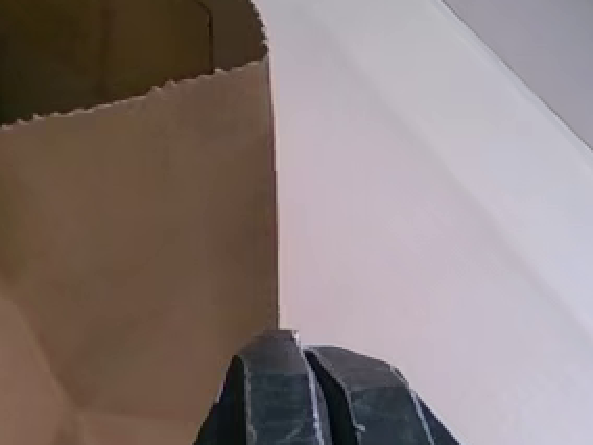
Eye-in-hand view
Which sits in front relative to the camera, pixel x=566, y=316 or pixel x=130, y=147? Return JSON.
Answer: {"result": "pixel x=130, y=147"}
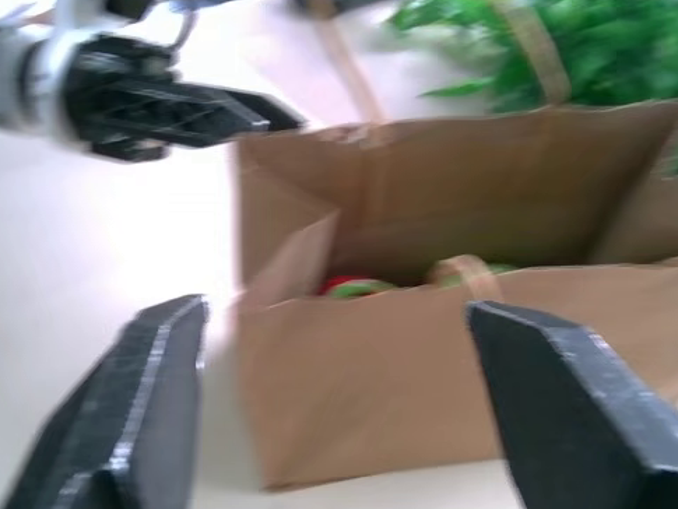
Which sits in front relative to the camera, pixel x=108, y=115 or pixel x=484, y=306? Return JSON.
Answer: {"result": "pixel x=484, y=306"}
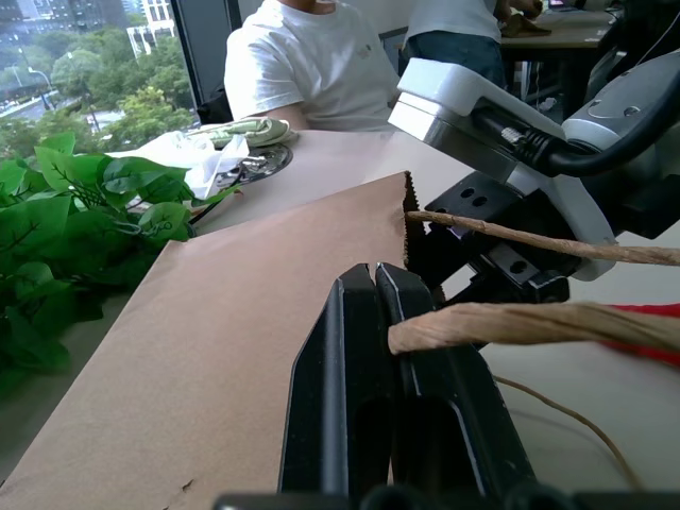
Which sits in front relative to the camera, pixel x=152, y=182 or pixel x=239, y=228? Return JSON.
Answer: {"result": "pixel x=239, y=228"}
